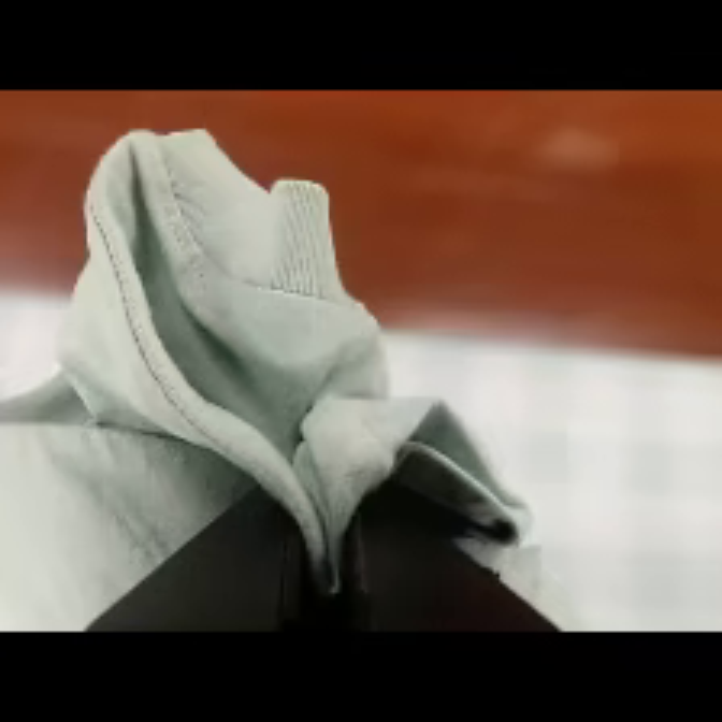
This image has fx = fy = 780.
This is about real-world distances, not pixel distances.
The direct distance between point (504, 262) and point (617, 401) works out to 13.1 cm.
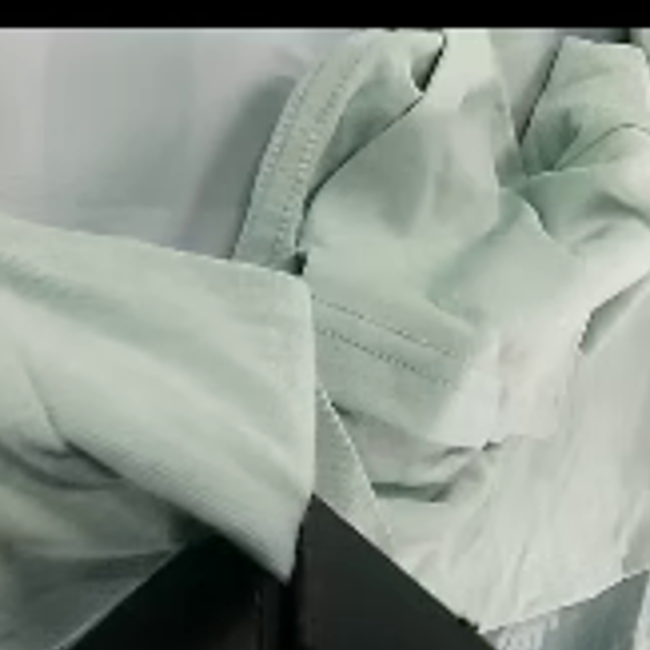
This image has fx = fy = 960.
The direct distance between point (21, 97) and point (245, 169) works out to 6.7 cm.
